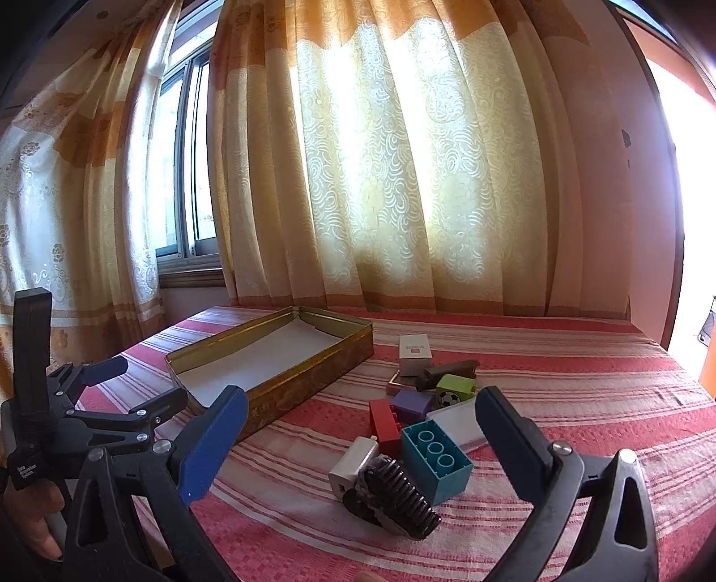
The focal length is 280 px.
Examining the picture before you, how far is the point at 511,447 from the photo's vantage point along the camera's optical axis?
0.074 metres

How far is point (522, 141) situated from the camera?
1.326 feet

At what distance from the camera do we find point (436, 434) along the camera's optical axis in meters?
0.211

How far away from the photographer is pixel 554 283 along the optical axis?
1.585 ft

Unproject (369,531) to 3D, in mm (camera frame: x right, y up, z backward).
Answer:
(7, -166, -155)

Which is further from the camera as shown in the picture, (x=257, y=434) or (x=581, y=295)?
(x=581, y=295)

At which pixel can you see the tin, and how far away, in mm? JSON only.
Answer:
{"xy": [304, 390], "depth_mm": 321}

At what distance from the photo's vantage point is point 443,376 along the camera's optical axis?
0.996 feet

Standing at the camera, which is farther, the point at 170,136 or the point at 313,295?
the point at 170,136

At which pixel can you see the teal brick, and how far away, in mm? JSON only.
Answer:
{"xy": [436, 461], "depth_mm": 177}

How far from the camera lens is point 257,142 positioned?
551mm

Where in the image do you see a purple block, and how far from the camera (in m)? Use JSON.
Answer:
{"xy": [412, 405], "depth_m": 0.277}

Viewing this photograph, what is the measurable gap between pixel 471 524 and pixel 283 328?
45.6 cm

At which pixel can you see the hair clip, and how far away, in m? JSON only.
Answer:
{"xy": [398, 497], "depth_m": 0.147}

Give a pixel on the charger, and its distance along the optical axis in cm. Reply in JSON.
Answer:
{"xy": [351, 466], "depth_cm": 18.5}

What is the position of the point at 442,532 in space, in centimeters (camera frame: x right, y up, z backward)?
(6.0, -16.5, -14.6)

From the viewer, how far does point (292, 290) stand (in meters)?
0.673

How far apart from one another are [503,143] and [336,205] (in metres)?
0.388

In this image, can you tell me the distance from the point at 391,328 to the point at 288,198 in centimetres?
37.1

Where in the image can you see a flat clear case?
(457,423)

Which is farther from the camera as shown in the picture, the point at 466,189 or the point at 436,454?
the point at 466,189

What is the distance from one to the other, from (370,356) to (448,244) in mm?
289

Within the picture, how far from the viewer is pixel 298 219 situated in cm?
59.4
